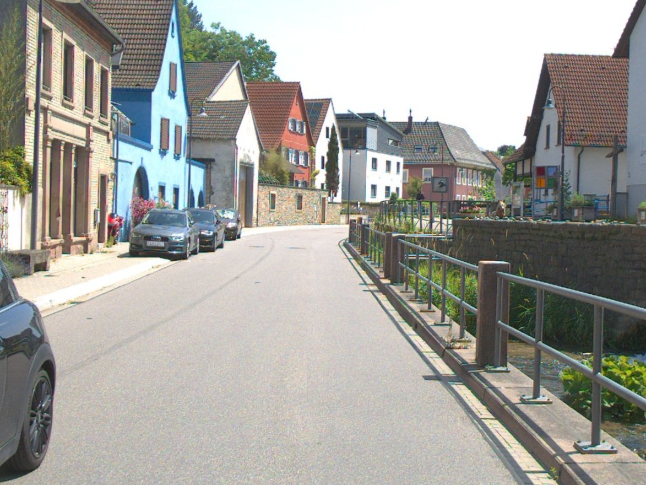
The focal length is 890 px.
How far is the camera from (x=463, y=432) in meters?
6.87

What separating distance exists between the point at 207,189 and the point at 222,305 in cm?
4180

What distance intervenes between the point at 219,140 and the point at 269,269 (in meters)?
32.6

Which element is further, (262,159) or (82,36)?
(262,159)

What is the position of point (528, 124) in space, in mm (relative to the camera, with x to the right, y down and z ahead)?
(12458, -6770, 53437)

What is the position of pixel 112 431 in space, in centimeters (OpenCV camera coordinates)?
(-158, 135, 672)

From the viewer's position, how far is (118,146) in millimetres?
34301

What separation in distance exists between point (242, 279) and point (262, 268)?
3939 mm

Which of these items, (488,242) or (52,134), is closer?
(488,242)

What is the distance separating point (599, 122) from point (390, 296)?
30817mm

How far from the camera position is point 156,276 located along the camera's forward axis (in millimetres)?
21399

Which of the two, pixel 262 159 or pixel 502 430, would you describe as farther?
pixel 262 159

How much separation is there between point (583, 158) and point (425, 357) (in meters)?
37.3

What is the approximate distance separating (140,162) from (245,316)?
83.1ft

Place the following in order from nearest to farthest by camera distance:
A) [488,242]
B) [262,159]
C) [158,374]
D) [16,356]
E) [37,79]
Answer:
[16,356] → [158,374] → [488,242] → [37,79] → [262,159]

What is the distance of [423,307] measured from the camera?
1580 cm

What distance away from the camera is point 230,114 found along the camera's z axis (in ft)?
194

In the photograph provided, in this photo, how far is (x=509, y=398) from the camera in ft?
25.9

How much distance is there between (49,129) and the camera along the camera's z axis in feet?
77.5

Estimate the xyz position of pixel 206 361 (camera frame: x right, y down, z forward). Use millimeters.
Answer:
(-1324, 1288, 10144)

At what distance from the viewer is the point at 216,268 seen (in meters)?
24.7

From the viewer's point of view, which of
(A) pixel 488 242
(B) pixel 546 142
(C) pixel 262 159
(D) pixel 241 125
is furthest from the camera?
(C) pixel 262 159

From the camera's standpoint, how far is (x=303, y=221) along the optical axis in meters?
72.1
